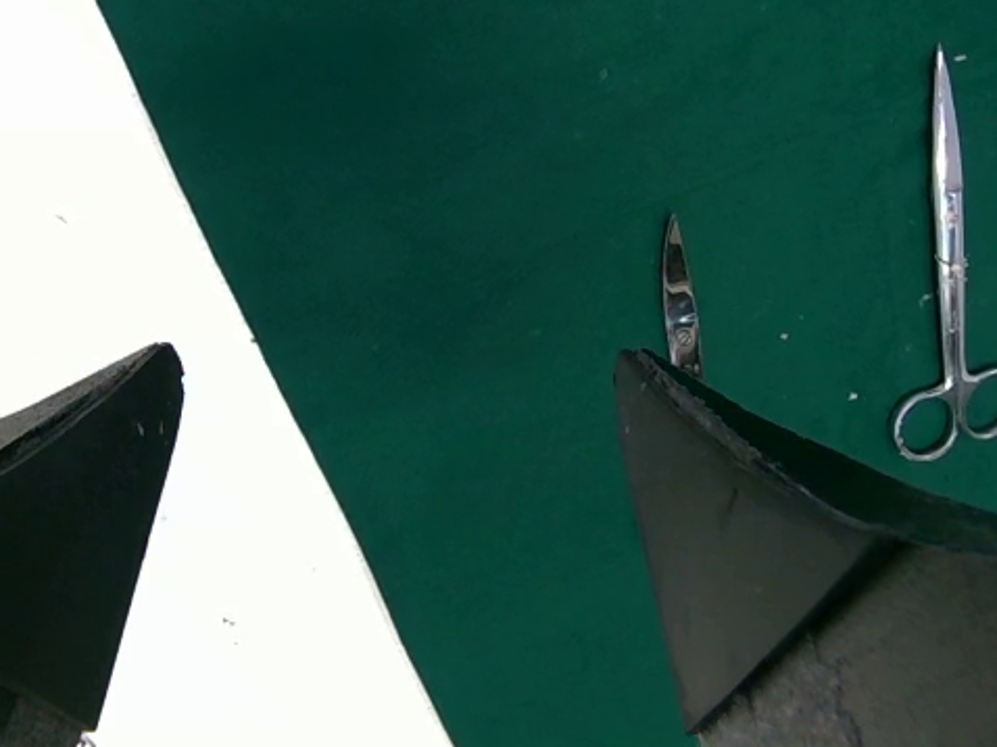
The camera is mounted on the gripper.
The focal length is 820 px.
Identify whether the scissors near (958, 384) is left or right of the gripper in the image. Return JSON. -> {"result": "right"}
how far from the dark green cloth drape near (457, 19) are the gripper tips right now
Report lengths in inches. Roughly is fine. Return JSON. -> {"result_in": 5}
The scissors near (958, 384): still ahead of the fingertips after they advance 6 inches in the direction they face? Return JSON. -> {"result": false}
